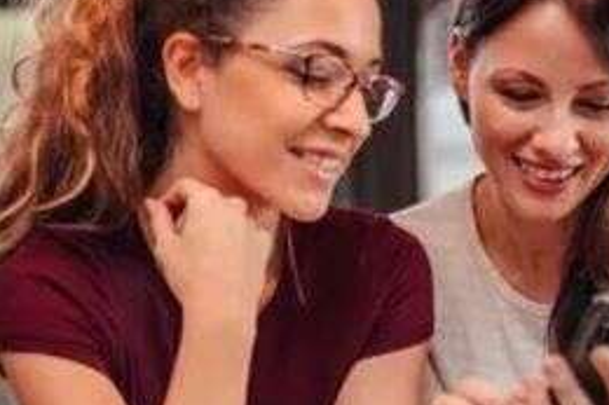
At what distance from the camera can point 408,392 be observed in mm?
1449

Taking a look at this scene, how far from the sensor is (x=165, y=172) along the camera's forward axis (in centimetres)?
149

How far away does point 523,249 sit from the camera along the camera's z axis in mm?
1661

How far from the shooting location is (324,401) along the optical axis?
4.71ft

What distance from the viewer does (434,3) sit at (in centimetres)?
561

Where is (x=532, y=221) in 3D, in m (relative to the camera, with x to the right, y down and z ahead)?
(0.21, 0.02, 1.64)

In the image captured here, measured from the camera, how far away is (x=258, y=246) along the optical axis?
137cm

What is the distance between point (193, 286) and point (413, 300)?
0.24 metres

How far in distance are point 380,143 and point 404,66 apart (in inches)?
11.4

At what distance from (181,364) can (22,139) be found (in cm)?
28

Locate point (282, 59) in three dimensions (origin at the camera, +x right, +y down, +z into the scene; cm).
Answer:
(-2, -11, 140)

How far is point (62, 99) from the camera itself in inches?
56.9

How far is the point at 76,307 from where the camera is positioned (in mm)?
1362

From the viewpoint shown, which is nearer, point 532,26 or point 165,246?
point 165,246

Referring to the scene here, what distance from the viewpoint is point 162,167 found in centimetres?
150

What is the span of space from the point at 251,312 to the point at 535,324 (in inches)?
15.2

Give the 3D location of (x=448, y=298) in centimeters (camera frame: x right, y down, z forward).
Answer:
(13, 9, 163)

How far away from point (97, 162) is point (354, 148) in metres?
0.21

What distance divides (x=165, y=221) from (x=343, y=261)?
0.18m
